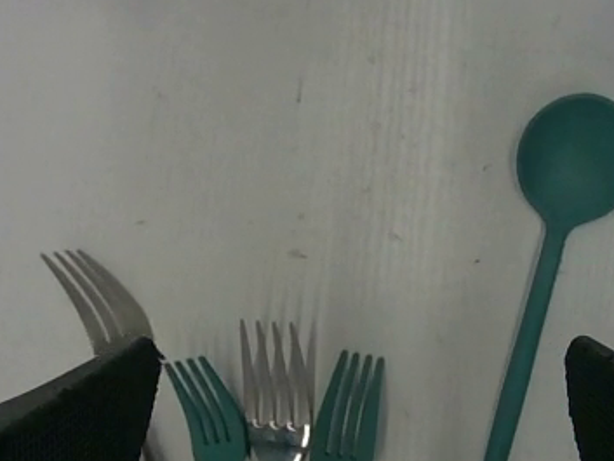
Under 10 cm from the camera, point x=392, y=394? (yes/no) No.
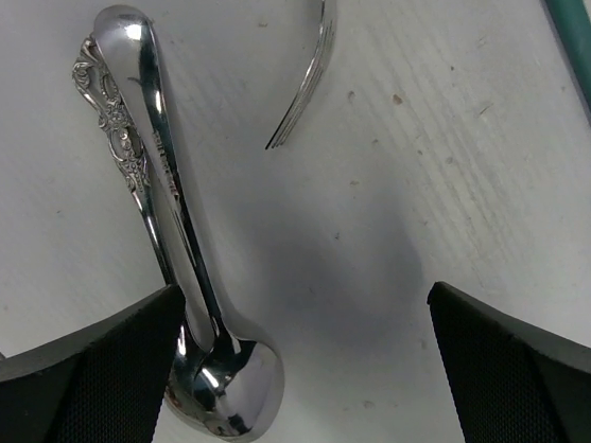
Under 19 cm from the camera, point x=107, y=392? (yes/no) Yes.
